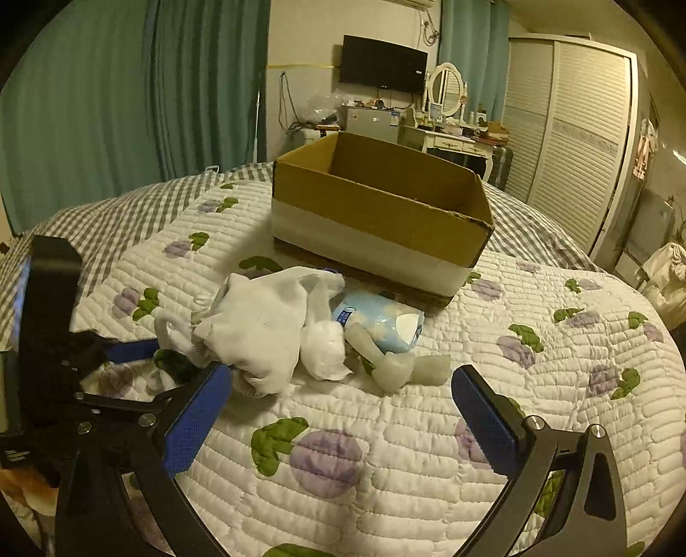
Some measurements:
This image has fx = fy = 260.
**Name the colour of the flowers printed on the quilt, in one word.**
Purple

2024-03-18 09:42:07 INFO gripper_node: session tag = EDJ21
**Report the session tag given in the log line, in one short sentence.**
The session tag is EDJ21.

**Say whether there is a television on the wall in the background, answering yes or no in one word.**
Yes

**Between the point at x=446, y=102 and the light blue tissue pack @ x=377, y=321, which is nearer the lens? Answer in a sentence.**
It's the light blue tissue pack @ x=377, y=321.

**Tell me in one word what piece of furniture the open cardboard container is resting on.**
Bed

